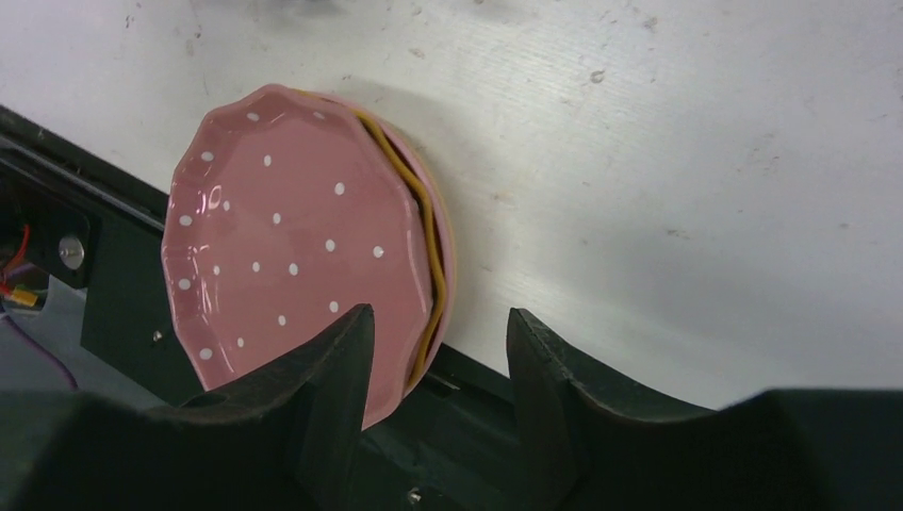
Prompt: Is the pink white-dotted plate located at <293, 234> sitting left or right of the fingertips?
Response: Left

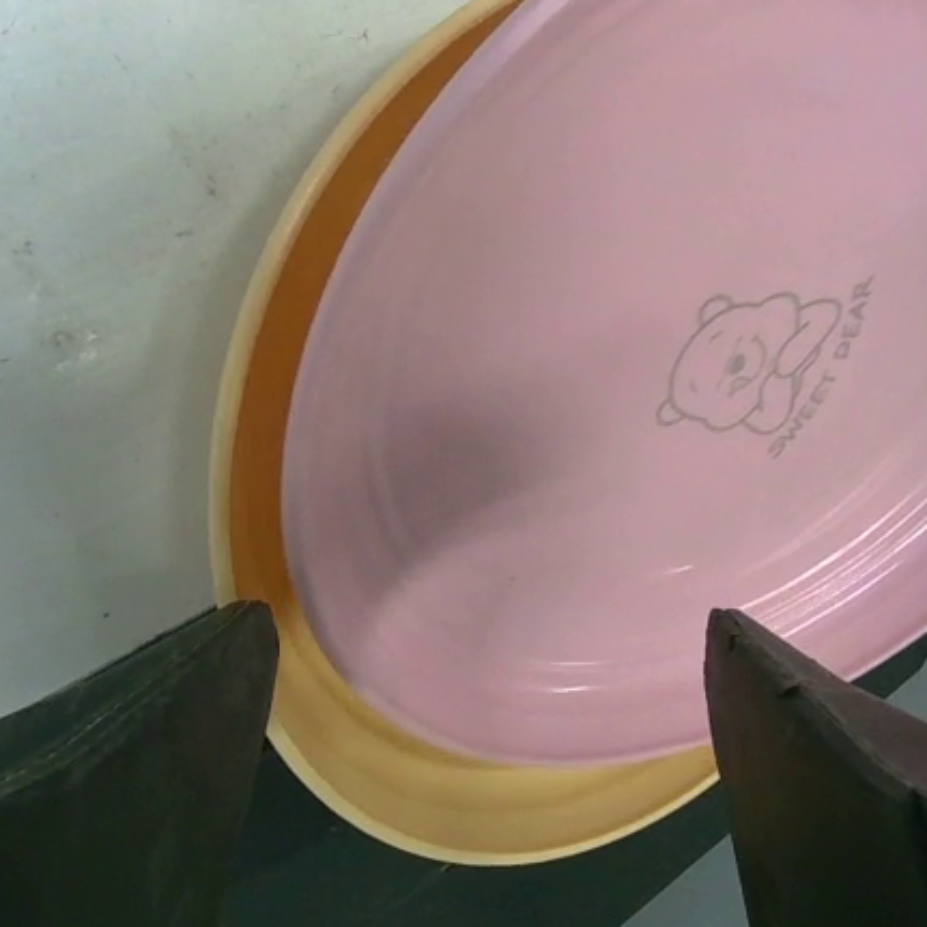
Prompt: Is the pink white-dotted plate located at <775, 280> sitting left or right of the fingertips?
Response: Right

